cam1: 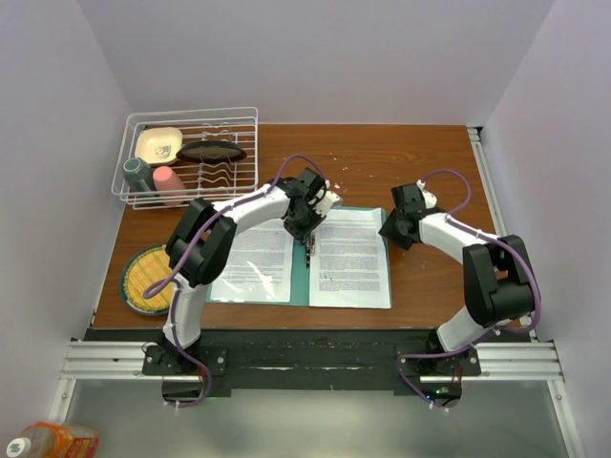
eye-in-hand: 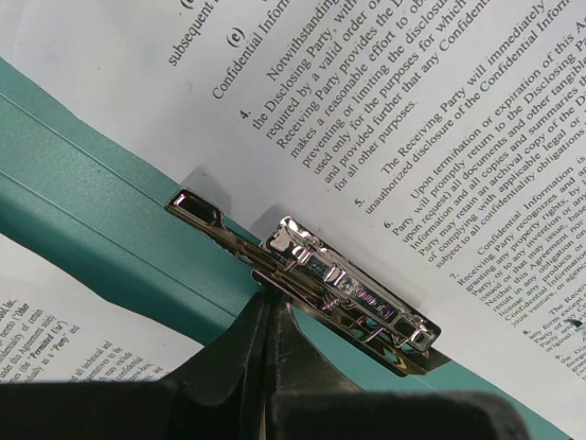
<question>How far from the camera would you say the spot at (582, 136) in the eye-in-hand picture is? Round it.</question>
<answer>13 cm</answer>
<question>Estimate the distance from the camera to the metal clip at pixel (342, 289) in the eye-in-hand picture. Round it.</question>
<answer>13 cm</answer>
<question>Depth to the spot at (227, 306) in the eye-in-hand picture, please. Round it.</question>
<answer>15 cm</answer>
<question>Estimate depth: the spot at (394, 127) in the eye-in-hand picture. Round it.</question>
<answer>12 cm</answer>
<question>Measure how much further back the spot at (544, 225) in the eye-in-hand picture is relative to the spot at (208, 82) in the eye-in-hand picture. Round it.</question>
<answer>3 cm</answer>
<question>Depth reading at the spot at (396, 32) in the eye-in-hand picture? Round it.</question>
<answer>11 cm</answer>
